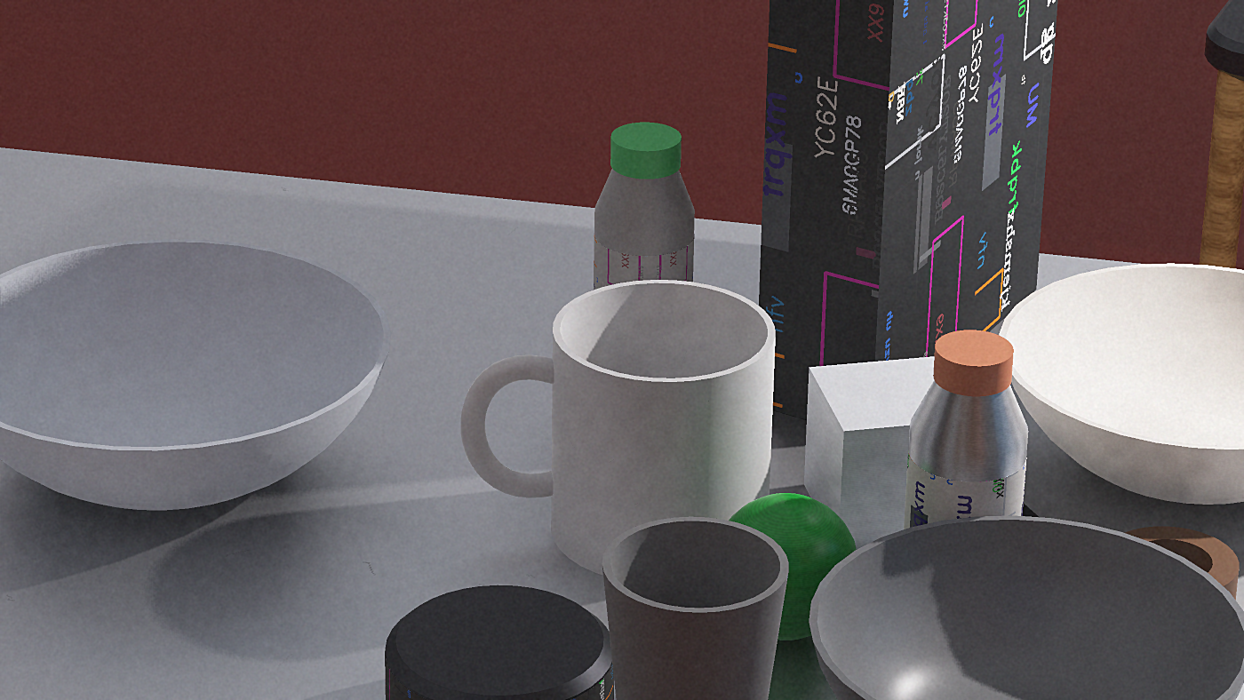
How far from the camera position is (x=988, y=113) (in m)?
1.63

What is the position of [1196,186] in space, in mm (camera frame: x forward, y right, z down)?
(3685, 560, -159)

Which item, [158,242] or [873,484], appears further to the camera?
[158,242]

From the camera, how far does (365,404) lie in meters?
1.63

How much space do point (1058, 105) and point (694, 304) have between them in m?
2.37

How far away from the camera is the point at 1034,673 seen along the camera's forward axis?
143.7 centimetres

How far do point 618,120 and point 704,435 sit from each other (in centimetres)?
234.6

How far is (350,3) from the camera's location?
13.345 feet

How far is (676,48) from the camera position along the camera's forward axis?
397.1 cm

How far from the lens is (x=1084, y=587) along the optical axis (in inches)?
56.87

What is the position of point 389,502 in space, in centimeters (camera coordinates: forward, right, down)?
(155.6, -9.6, 6.3)

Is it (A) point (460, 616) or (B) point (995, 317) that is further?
(B) point (995, 317)

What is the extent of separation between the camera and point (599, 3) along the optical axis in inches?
160.57

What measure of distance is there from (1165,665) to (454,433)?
34.6 centimetres

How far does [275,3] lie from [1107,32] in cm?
89.2

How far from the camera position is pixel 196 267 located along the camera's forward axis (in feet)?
5.39

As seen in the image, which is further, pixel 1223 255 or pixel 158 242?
pixel 1223 255
